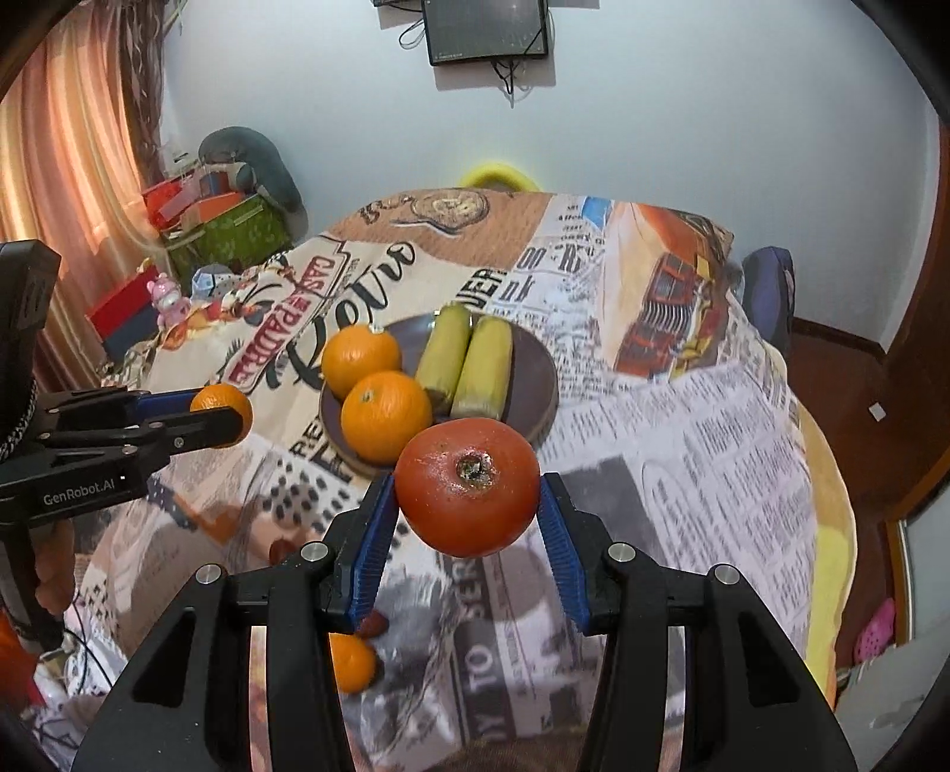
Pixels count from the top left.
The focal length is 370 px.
further back: the red tomato or the newspaper-print cloth ... the newspaper-print cloth
the red tomato grasp width ... 4.5 cm
